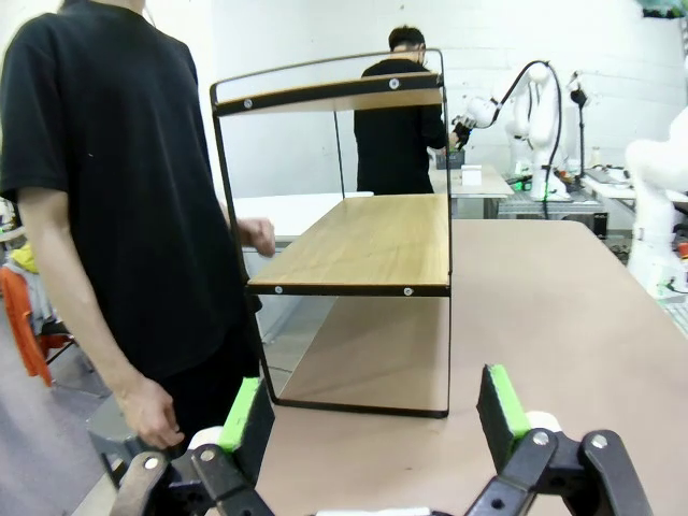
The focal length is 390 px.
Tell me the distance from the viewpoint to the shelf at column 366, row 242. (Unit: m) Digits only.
0.468

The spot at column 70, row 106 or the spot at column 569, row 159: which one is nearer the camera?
spot at column 70, row 106

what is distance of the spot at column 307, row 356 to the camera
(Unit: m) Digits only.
0.539

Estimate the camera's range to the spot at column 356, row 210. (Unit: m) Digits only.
0.628

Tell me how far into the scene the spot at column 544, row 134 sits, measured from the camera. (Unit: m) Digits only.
1.737

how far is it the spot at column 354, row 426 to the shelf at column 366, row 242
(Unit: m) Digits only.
0.216

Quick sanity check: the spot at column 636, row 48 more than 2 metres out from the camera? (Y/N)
Y

